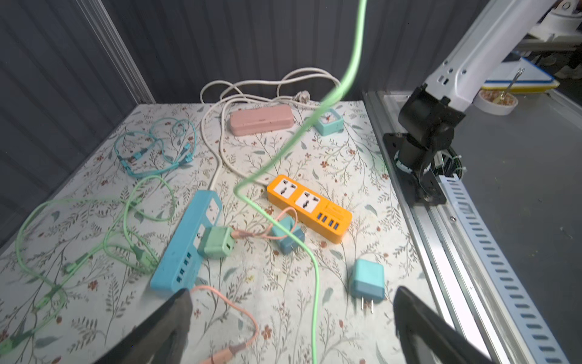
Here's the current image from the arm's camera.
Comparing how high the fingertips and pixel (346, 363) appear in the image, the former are higher.
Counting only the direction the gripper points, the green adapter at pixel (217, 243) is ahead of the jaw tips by 17.2 centimetres.
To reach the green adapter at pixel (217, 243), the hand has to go left.
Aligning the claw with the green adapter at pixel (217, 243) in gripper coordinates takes 11.1 centimetres to the left and 12.7 centimetres down.
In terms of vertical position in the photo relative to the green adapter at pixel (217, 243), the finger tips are further down.
